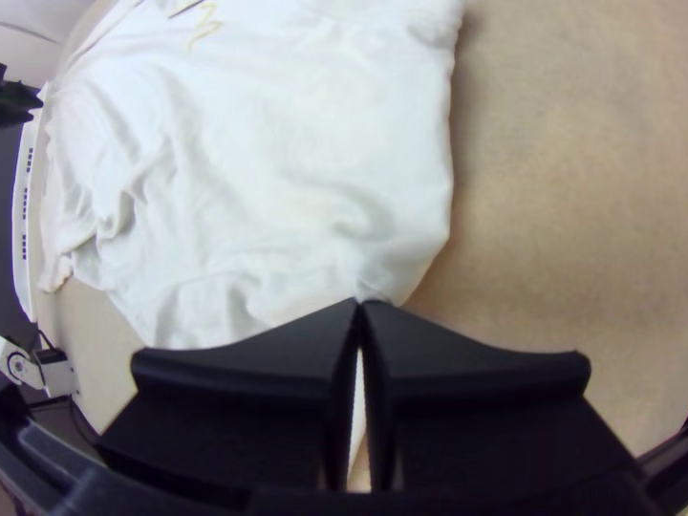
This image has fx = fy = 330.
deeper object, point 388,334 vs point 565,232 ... Point 565,232.
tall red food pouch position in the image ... Not in view.
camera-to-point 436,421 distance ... 0.039 m.
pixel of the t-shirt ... 277,172
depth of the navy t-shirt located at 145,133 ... Can't see any navy t-shirt.
